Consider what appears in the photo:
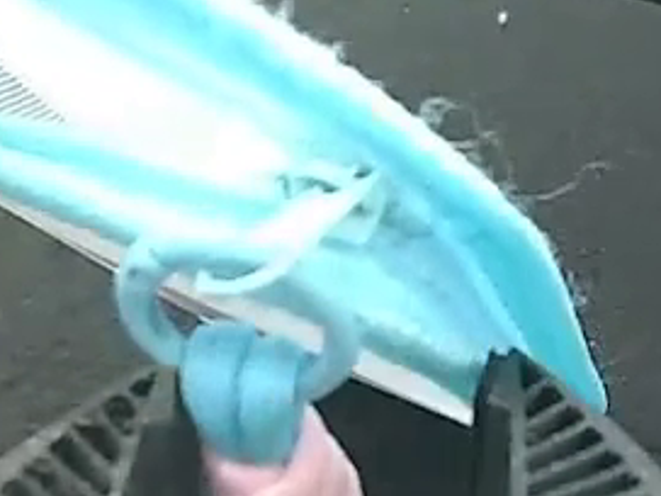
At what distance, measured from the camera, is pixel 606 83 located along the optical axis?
0.386 meters

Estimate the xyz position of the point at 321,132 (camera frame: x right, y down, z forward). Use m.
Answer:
(-0.001, -0.014, 0.131)

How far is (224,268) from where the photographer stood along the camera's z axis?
123mm

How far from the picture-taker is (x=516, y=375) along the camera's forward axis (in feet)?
0.411

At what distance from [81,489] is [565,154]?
0.276 metres

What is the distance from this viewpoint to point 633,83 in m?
0.386

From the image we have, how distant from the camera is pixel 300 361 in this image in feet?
0.408

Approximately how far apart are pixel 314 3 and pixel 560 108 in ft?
0.380

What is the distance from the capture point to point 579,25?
0.417 meters

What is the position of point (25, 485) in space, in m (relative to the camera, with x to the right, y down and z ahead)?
(-0.029, 0.023, 0.106)

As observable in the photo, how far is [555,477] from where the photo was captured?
10.8 centimetres

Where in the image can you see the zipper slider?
(309, 212)

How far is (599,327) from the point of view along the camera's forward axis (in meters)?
0.300

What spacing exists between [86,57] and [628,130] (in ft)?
0.850
